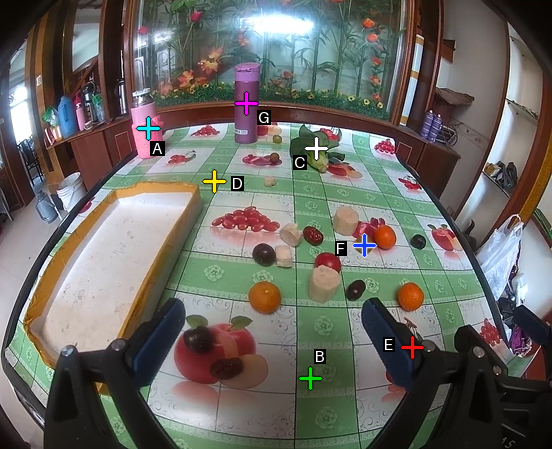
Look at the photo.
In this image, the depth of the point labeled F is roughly 26.7 centimetres.
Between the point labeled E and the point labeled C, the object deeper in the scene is the point labeled C.
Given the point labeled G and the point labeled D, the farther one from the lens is the point labeled G.
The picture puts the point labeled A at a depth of 40.1 centimetres.
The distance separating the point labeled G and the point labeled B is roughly 55.6 centimetres.
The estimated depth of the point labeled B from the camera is 16.2 centimetres.
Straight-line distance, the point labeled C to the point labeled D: 22.7 centimetres.
